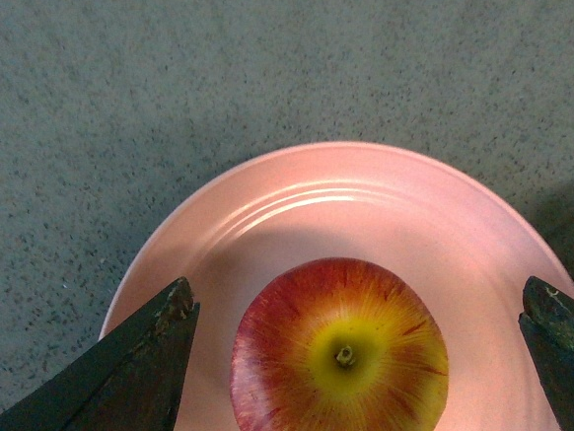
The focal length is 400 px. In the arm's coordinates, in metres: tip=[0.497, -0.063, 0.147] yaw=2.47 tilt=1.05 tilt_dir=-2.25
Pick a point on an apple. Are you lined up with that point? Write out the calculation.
Apple: pixel (340, 351)
Going straight down, the gripper lands at: (340, 308)
Gap right in the picture: about 0.000 m
Gap up in the picture: about -0.013 m
Picture right, in the arm's axes = (cos(yaw), sin(yaw)) = (cos(2.47), sin(2.47)) = (-0.783, 0.622)
Picture up, in the arm's axes = (-sin(yaw), cos(yaw)) = (-0.622, -0.783)
Move = gap right * picture right + gap up * picture up = 0.000 * (-0.783, 0.622) + (-0.013) * (-0.622, -0.783) = (0.008, 0.010) m
Target = tip + move = (0.497, -0.063) + (0.008, 0.010) = (0.505, -0.053) m
Length of the move = sqrt(0.008^2 + 0.010^2) = 0.013 m
Lined up (within 0.02 m)? 0.013 < 0.02, so yes
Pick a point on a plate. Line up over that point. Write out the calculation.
Plate: pixel (336, 204)
Going straight down, the gripper lands at: (340, 308)
Gap right in the picture: about 0.004 m
Gap up in the picture: about 0.069 m
Picture right, in the arm's axes = (cos(yaw), sin(yaw)) = (cos(2.47), sin(2.47)) = (-0.783, 0.622)
Picture up, in the arm's axes = (-sin(yaw), cos(yaw)) = (-0.622, -0.783)
Move = gap right * picture right + gap up * picture up = 0.004 * (-0.783, 0.622) + 0.069 * (-0.622, -0.783) = (-0.046, -0.052) m
Target = tip + move = (0.497, -0.063) + (-0.046, -0.052) = (0.451, -0.115) m
Length of the move = sqrt((-0.046)^2 + (-0.052)^2) = 0.069 m
Already lined up (within 0.02 m)? 0.069 >= 0.02, so no
